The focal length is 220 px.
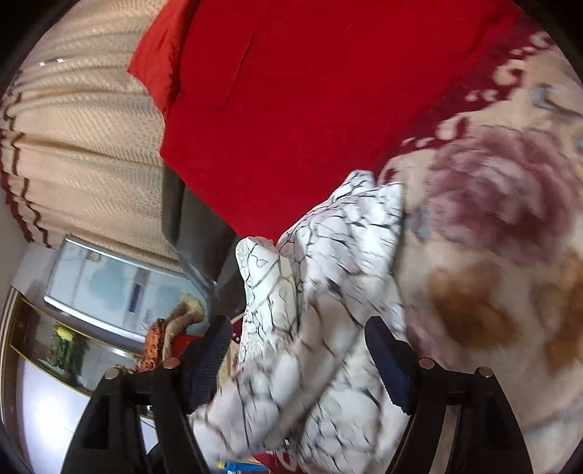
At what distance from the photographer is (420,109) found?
210 mm

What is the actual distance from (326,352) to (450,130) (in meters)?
0.224

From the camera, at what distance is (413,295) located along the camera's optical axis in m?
0.166

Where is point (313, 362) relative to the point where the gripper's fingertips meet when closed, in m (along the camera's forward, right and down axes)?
(0.015, 0.012, 0.039)

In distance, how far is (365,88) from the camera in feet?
0.787

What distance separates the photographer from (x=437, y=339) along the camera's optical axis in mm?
129

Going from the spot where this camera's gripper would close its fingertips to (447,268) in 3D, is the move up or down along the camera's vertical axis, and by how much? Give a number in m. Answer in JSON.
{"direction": "up", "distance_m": 0.026}

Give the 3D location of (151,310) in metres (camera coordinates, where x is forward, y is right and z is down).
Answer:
(1.071, -0.828, 0.320)

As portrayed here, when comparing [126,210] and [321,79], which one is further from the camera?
[126,210]

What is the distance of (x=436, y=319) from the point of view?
0.137 meters

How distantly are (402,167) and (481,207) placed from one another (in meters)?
0.121

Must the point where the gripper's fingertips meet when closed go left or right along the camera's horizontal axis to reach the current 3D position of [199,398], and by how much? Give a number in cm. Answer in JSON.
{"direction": "left", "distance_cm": 3.7}

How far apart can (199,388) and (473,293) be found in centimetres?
16.2

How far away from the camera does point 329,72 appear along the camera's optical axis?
0.814 feet

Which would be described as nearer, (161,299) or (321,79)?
(321,79)

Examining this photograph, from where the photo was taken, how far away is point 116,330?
0.905 m

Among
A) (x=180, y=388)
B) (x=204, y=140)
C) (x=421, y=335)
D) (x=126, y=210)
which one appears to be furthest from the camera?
(x=126, y=210)

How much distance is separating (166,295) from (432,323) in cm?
134.9

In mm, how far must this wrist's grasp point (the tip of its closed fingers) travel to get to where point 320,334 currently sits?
36

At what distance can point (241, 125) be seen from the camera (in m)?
0.372

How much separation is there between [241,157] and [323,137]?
0.580 ft

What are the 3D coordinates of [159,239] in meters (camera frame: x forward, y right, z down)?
(1.107, -0.769, -0.086)

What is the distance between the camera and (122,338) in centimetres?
91.4

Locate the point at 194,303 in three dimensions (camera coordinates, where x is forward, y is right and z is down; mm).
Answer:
(917, -449, 221)

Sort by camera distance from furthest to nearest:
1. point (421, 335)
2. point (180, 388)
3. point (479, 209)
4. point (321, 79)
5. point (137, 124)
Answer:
point (137, 124), point (321, 79), point (421, 335), point (479, 209), point (180, 388)

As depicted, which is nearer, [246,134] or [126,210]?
[246,134]

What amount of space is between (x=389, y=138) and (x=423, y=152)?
0.102m
